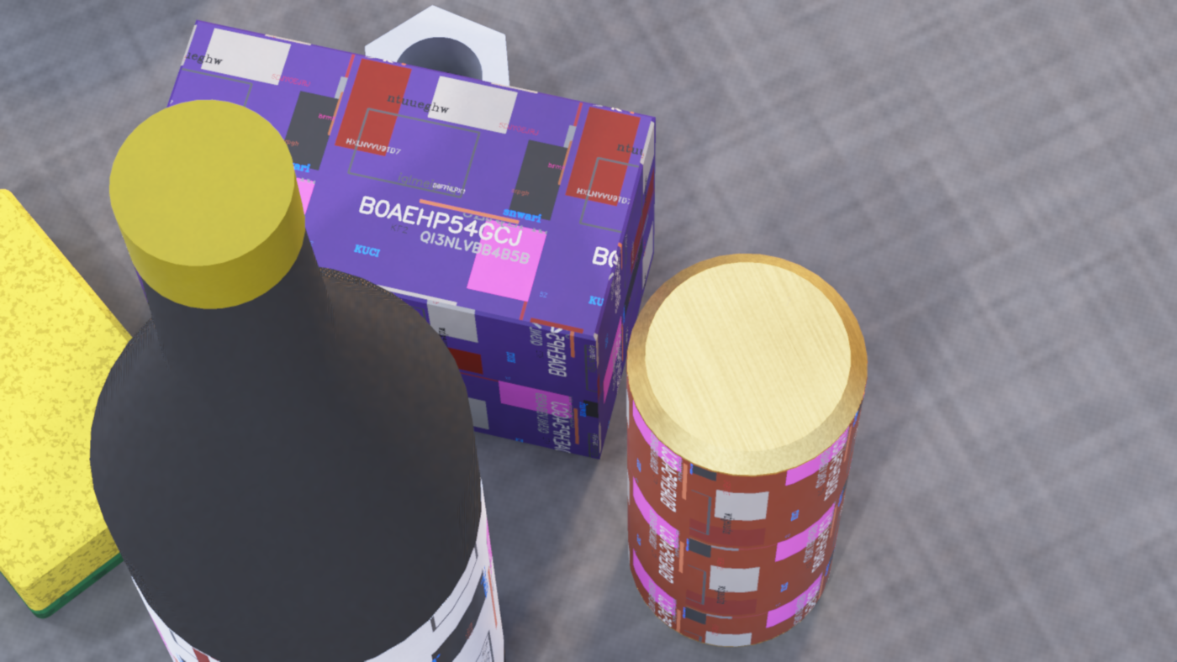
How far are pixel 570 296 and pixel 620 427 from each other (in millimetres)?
82

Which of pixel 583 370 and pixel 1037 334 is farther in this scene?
pixel 1037 334

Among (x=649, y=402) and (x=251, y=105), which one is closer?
(x=649, y=402)

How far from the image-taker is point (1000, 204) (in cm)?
80.2

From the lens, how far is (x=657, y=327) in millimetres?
643

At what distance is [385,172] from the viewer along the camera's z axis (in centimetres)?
71.8

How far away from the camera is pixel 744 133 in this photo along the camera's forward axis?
0.812 m

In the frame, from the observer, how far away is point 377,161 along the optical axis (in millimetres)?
719

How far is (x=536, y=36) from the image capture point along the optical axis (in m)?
0.825

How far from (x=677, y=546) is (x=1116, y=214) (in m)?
0.185

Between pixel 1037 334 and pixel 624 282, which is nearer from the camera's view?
pixel 624 282

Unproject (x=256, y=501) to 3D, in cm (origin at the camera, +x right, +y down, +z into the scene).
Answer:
(-6.1, 3.1, 54.0)

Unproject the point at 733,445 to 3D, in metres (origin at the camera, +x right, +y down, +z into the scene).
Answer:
(0.031, 0.025, 0.632)

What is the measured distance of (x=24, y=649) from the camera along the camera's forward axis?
75.6 cm

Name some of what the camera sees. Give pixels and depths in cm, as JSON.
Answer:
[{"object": "can", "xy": [740, 444], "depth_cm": 63.2}, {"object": "bottle", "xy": [281, 425], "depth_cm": 52.8}]

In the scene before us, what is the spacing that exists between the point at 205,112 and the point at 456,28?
0.330 metres

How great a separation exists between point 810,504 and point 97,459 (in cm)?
17.4

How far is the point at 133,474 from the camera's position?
0.554m
